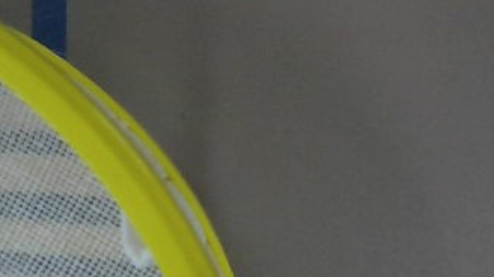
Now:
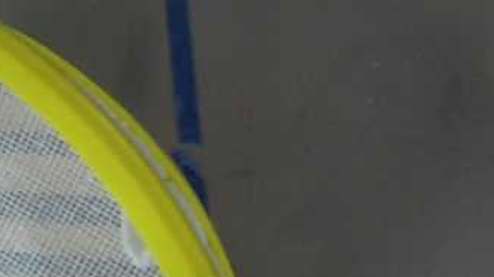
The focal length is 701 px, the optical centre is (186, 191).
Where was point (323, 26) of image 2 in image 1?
out of view
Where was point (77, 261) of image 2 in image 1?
moved
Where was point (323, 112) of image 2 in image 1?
out of view
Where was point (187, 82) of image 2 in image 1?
out of view
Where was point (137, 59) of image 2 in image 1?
out of view
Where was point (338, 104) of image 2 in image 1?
out of view
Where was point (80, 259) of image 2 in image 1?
moved
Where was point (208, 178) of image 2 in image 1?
out of view
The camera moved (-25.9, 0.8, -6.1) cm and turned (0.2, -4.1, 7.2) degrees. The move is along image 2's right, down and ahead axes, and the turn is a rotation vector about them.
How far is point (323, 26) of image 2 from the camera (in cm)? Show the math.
Same point in image 1: out of view, so can't triangulate
Depth by eye ≈ 30.0 cm
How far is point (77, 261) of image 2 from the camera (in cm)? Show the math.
Same point in image 1: it moved, so can't triangulate
Depth by eye ≈ 15.5 cm
